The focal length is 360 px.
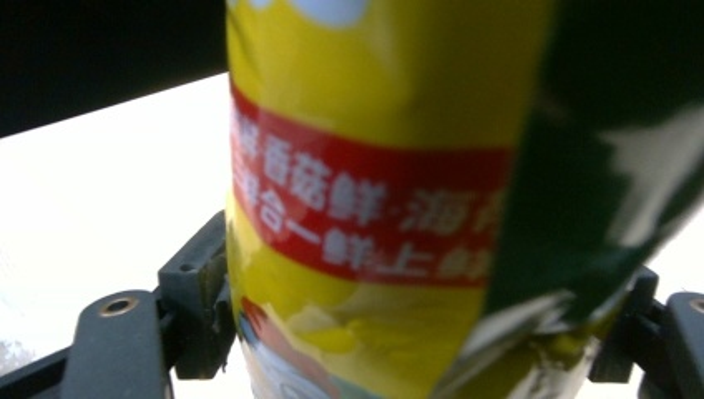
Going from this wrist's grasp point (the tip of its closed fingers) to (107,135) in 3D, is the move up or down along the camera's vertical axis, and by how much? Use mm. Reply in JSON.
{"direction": "up", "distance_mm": 78}

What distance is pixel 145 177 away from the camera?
305 mm

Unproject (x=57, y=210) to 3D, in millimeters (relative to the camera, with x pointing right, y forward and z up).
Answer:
(-225, 274, -8)

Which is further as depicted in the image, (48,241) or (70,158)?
(70,158)

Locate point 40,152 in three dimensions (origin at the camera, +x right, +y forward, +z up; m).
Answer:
(-0.329, 0.379, 0.050)

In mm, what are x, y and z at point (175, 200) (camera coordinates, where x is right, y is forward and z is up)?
(-131, 267, -1)

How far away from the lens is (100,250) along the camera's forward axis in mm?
225

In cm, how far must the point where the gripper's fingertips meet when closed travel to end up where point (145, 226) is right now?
19.7

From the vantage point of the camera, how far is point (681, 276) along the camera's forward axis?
161mm

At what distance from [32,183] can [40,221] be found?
0.09 metres

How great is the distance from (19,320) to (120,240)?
0.06 m

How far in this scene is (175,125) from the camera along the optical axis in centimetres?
40.6

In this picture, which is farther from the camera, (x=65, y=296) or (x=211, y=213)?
(x=211, y=213)

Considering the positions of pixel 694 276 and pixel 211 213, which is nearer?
pixel 694 276

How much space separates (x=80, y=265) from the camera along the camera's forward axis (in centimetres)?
21.4

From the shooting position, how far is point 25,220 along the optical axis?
26.6cm

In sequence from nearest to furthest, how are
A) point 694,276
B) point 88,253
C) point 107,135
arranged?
1. point 694,276
2. point 88,253
3. point 107,135

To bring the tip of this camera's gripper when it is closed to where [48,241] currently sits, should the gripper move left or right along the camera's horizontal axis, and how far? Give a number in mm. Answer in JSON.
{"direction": "left", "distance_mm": 211}

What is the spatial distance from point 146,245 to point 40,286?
5.7cm

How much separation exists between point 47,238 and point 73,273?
0.191 feet

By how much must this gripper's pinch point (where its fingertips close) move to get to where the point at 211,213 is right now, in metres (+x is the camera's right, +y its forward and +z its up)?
(-0.105, 0.135, -0.003)

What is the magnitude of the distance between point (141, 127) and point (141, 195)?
175 millimetres

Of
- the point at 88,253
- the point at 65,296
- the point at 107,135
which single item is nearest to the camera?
the point at 65,296

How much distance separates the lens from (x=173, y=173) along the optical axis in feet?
1.00

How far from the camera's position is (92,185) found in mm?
303

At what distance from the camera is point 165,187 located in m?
0.29
